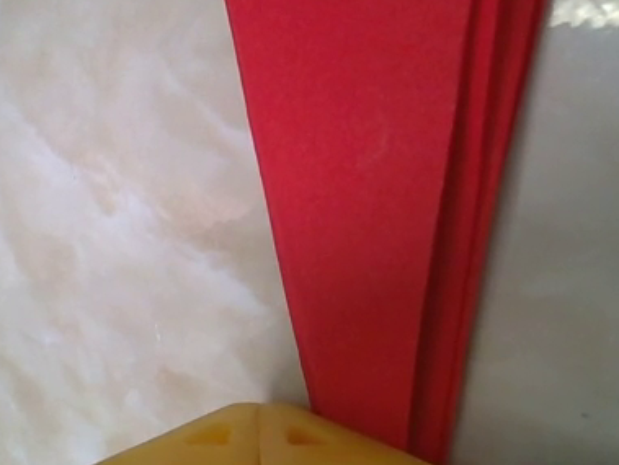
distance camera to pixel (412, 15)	6.4 cm
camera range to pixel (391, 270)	7.3 cm
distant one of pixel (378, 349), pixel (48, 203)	pixel (48, 203)
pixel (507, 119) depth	6.2 cm
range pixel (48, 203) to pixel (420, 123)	8.0 cm
